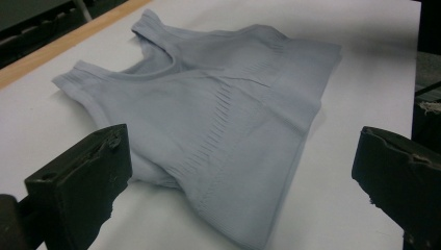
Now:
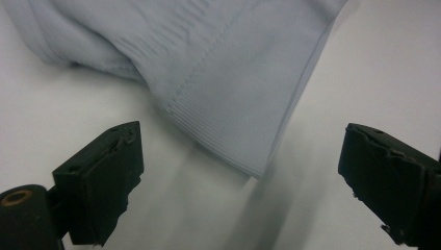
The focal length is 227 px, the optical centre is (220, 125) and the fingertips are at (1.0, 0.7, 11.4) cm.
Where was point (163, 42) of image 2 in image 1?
[194, 165]
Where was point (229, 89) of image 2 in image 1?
[236, 190]
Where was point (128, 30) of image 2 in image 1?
[173, 160]
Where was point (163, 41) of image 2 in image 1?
[194, 164]
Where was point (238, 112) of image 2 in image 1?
[243, 206]
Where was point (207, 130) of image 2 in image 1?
[223, 221]
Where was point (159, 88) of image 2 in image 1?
[192, 194]
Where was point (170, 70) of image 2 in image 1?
[198, 182]
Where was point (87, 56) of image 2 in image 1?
[148, 177]
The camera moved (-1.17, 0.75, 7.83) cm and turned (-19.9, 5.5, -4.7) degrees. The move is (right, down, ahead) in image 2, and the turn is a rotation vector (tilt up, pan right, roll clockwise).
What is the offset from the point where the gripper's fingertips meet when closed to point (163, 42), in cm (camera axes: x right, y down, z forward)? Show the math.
Match in image 1: (194, 165)
Lens distortion: small
Corrected for the turn = (194, 165) rotated by (19.9, -5.5, 4.7) degrees = (171, 82)
Disparity in y = 82 - 42 = 40 px
Pixels from centre = 82 - 125 = -43 px
Depth = (focal length * move down - pixels from centre * move ahead) / disparity = (227 * 0.75 - (-43) * 7.83) / 40 = (170.25 - (-336.69)) / 40 = 506.94 / 40 = 12.7 cm
Right of the camera = (x - centre x) * depth / focal length = (163 - 220) * 12.7 / 227 = -3.2 cm
Down from the camera = (y - centre y) * depth / focal length = (42 - 125) * 12.7 / 227 = -4.6 cm
From the fingertips = (right, down, depth) - fingertips = (-3.2, -4.6, 12.7) - (1.0, 0.7, 11.4) = (-4.2, -5.3, 1.3) cm
Between the fingers? no
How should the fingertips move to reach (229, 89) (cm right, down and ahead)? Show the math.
Match in image 1: (236, 190)
Lens distortion: small
Corrected for the turn = (236, 190) rotated by (19.9, -5.5, 4.7) degrees = (212, 110)
Disparity in y = 110 - 89 = 21 px
Pixels from centre = 110 - 125 = -15 px
Depth = (focal length * move down - pixels from centre * move ahead) / disparity = (227 * 0.75 - (-15) * 7.83) / 21 = (170.25 - (-117.45)) / 21 = 287.7 / 21 = 13.7 cm
Right of the camera = (x - centre x) * depth / focal length = (229 - 220) * 13.7 / 227 = 0.5 cm
Down from the camera = (y - centre y) * depth / focal length = (89 - 125) * 13.7 / 227 = -2.2 cm
From the fingertips = (right, down, depth) - fingertips = (0.5, -2.2, 13.7) - (1.0, 0.7, 11.4) = (-0.5, -2.9, 2.3) cm
Between the fingers? no
